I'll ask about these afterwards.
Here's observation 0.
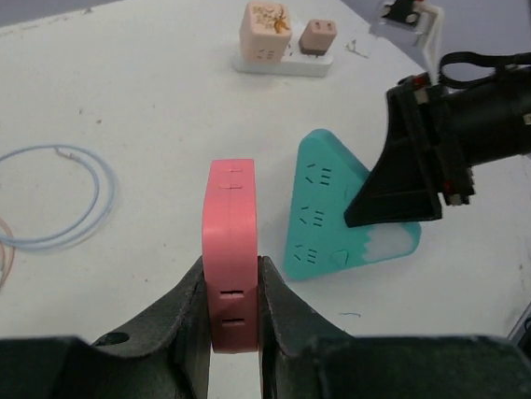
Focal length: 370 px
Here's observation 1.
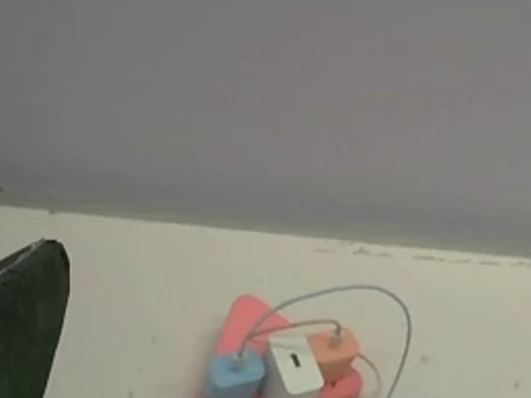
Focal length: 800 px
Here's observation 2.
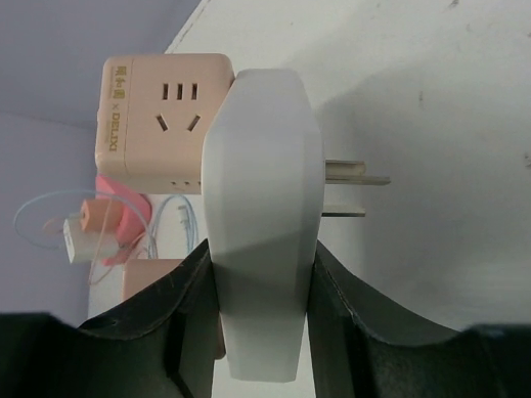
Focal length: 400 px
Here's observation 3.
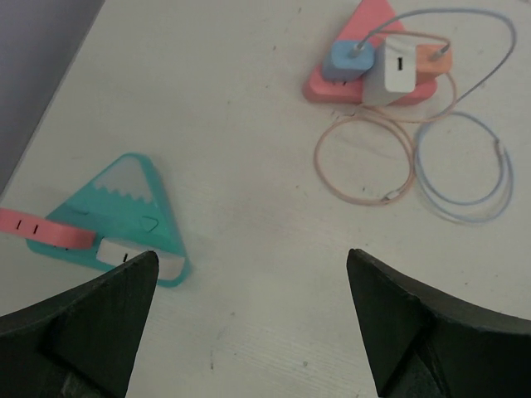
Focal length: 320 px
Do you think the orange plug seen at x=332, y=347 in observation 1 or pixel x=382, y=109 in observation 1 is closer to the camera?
The orange plug seen at x=332, y=347 in observation 1.
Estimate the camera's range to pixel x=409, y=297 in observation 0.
0.410 metres.
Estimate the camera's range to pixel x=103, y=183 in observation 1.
0.891 metres.
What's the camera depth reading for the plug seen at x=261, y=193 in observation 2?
0.101 metres.
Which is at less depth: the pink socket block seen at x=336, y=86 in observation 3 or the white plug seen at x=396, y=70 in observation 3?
The white plug.
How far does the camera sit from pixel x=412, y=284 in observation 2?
0.178 metres.
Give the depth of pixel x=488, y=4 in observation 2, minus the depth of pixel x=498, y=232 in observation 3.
-0.221 metres.
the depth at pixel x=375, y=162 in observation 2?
0.204 metres.
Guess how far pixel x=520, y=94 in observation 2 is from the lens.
0.147 metres.
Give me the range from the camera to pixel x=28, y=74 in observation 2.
0.661 metres.
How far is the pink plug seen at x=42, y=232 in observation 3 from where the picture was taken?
0.240 metres.
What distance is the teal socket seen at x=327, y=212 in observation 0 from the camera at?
0.323 metres.
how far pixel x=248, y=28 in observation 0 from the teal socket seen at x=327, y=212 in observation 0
0.289 metres.
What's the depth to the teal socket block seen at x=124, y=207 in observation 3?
0.297 metres.
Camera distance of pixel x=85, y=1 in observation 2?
0.491 metres.
